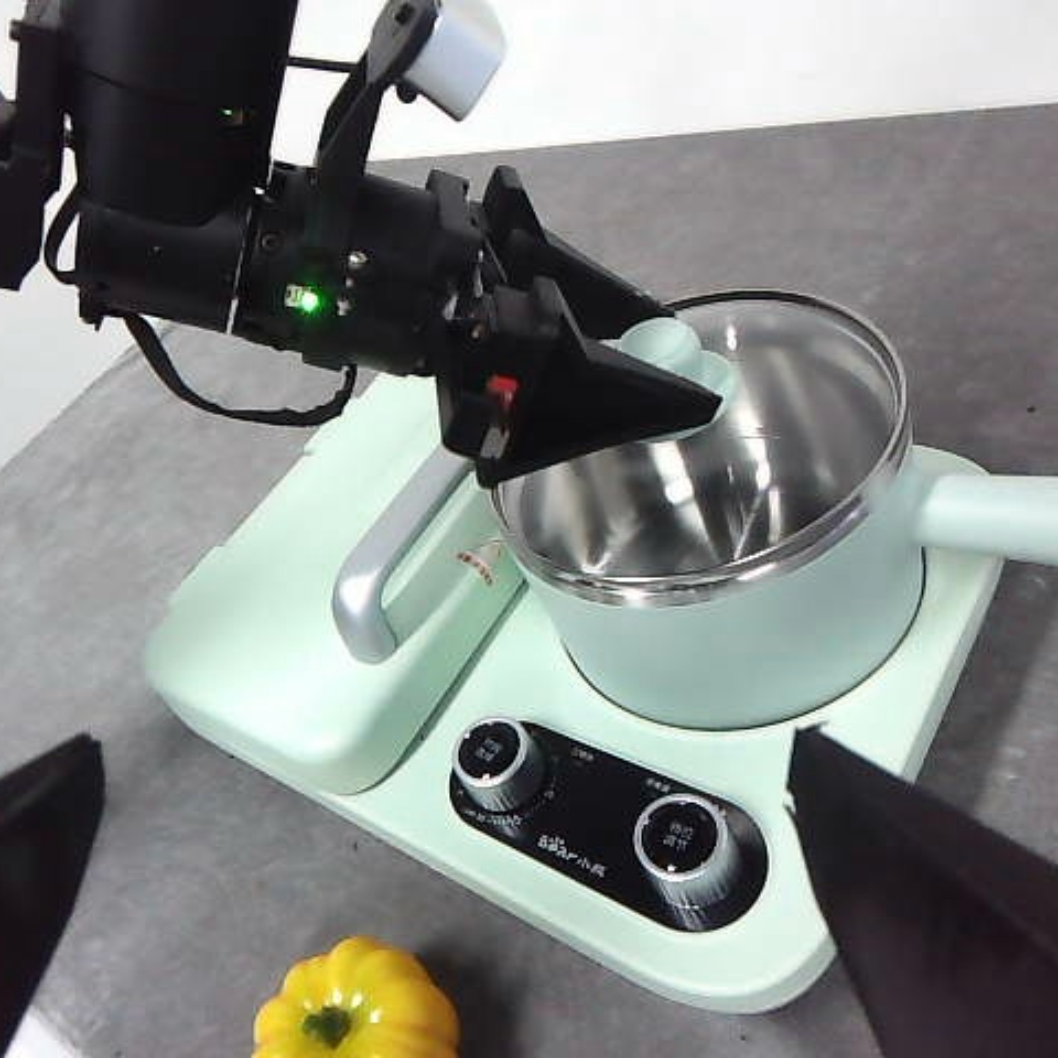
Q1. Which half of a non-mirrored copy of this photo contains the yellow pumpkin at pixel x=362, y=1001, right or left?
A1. left

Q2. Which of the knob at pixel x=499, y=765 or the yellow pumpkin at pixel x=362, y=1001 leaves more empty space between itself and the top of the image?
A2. the yellow pumpkin

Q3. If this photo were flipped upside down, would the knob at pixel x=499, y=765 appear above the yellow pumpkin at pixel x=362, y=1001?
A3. no

